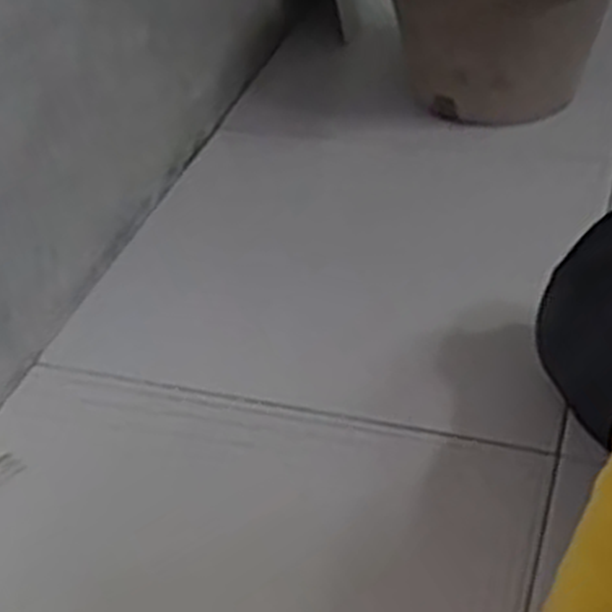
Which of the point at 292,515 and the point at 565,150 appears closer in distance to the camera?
the point at 292,515

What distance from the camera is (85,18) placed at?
84.9 cm

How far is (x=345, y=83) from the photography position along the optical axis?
123.6 centimetres

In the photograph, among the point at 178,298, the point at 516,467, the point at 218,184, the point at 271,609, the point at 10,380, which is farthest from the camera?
the point at 218,184

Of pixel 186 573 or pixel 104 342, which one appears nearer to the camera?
pixel 186 573

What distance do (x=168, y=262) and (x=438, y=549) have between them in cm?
42.0

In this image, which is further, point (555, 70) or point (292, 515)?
point (555, 70)

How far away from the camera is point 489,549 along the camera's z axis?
668 mm

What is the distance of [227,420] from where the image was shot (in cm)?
78.0

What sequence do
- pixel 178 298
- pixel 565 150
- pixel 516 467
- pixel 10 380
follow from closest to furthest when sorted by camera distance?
pixel 516 467 < pixel 10 380 < pixel 178 298 < pixel 565 150

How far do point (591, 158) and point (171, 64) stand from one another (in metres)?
0.543

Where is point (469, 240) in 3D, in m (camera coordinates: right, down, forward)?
(0.181, -0.072, 1.228)

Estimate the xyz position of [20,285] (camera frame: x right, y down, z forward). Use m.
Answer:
(-0.210, -0.015, 0.788)

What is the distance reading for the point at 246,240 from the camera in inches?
42.39

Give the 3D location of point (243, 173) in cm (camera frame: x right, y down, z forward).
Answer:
(-6.4, -13.4, 110.6)

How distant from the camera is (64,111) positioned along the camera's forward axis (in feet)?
2.768

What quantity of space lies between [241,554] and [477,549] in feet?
0.484

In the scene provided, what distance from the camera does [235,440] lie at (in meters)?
0.763

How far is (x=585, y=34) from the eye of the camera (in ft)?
3.532

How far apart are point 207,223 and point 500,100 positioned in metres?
0.311

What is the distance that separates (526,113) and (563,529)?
0.547 metres

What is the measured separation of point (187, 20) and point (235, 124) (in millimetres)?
133

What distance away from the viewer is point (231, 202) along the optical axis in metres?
1.081
